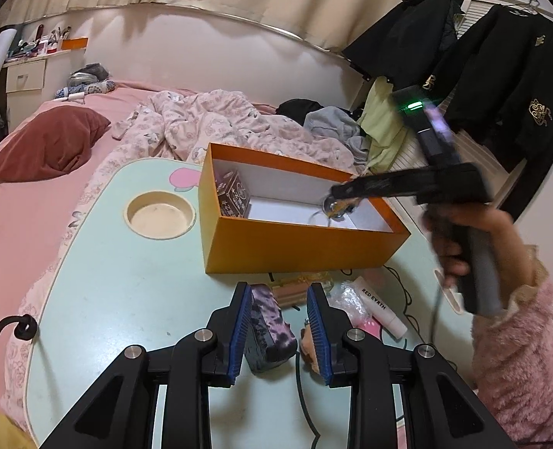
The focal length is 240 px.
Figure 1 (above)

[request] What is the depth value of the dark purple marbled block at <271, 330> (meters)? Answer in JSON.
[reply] {"answer_m": 0.139}
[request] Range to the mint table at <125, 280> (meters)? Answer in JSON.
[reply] {"answer_m": 0.160}
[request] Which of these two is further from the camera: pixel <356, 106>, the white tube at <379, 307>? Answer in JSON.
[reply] {"answer": "pixel <356, 106>"}
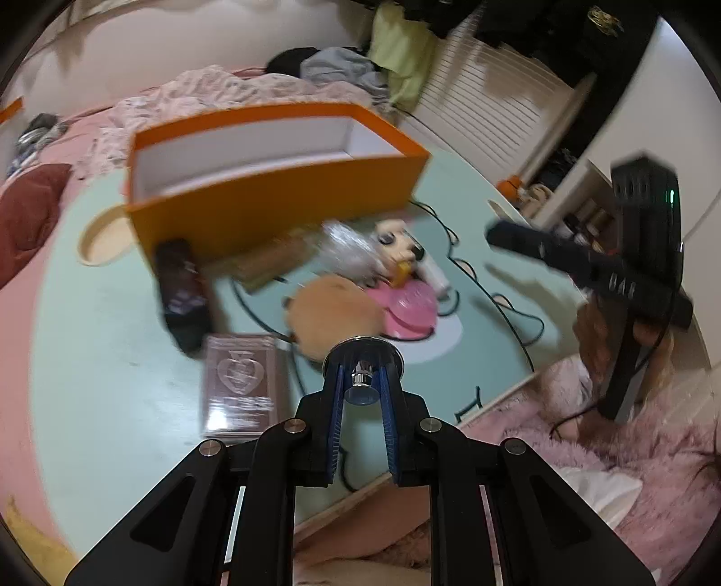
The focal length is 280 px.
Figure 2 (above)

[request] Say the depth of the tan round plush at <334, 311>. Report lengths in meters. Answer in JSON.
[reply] {"answer_m": 0.145}
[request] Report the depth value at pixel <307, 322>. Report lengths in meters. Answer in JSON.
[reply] {"answer_m": 0.142}
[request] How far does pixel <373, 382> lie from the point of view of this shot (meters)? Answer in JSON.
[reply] {"answer_m": 0.111}
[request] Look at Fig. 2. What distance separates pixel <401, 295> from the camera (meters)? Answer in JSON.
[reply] {"answer_m": 0.192}
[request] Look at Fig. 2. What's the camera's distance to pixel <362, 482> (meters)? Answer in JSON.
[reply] {"answer_m": 0.127}
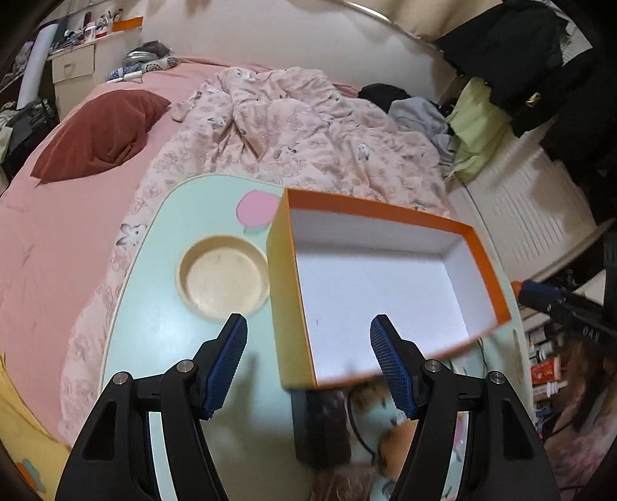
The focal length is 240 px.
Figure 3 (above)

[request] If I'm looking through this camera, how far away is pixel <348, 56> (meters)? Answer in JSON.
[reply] {"answer_m": 0.912}
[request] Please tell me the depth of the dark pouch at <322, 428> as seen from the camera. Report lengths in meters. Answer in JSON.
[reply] {"answer_m": 0.110}
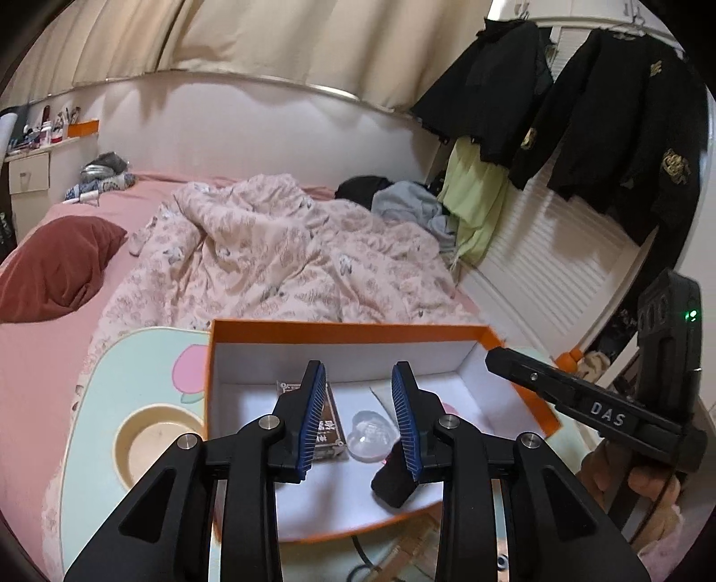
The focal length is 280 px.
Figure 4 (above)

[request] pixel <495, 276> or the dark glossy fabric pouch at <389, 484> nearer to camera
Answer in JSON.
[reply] {"answer": "dark glossy fabric pouch at <389, 484>"}
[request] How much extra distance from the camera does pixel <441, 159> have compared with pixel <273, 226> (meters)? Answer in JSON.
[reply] {"answer_m": 0.773}
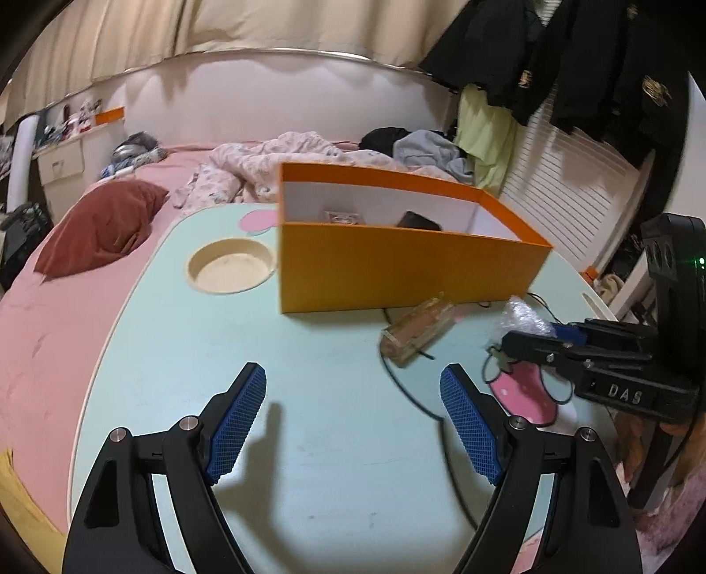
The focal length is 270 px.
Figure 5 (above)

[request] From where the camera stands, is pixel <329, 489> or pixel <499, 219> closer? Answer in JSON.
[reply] {"answer": "pixel <329, 489>"}
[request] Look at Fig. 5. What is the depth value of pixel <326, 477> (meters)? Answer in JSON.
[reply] {"answer_m": 0.105}
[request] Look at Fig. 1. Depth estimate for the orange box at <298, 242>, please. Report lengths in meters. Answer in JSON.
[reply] {"answer_m": 0.199}
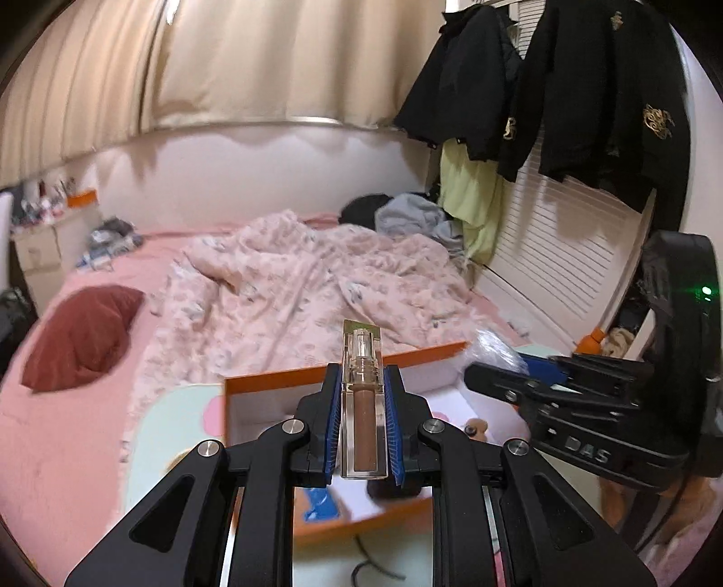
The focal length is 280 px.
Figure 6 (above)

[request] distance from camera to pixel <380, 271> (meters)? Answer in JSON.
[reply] {"answer_m": 0.900}
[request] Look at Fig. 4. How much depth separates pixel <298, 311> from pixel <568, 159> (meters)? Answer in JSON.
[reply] {"answer_m": 0.112}
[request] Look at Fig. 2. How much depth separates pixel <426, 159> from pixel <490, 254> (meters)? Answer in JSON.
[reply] {"answer_m": 0.056}
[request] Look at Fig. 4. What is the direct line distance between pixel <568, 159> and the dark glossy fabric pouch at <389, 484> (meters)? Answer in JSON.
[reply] {"answer_m": 0.851}
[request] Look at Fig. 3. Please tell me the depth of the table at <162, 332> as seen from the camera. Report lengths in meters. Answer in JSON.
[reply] {"answer_m": 0.141}
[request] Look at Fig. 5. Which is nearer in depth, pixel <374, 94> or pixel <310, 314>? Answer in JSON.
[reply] {"answer": "pixel <310, 314>"}
